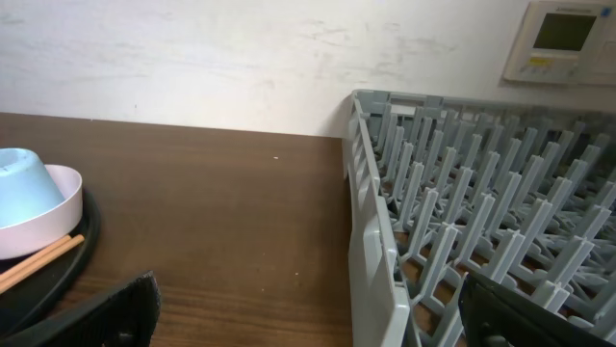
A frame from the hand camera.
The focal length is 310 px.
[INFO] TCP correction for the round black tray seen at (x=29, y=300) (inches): left by 9.6 and down by 5.7
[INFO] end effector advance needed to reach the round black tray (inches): 5.0
